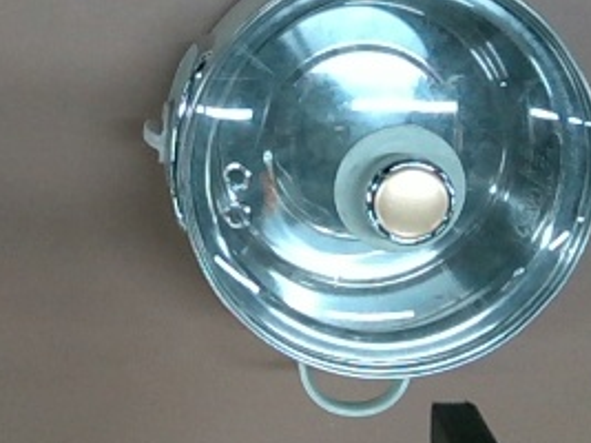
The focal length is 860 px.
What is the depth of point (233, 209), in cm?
50.8
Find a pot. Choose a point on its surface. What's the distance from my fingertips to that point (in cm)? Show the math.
Where the fingertips would meet: pixel (179, 419), depth ≈ 16.4 cm
Pot: pixel (375, 138), depth ≈ 46.2 cm
Forward = object depth - fingertip depth = 46.2 - 16.4 = 29.8 cm
Right of the fingertips ≈ 8.6 cm
Down from the fingertips ≈ -4.3 cm
Distance = sqrt(forward^2 + right^2 + down^2) = sqrt(29.8^2 + 8.6^2 + (-4.3)^2) = 31.3 cm
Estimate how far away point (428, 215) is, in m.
0.441
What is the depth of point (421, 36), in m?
0.579
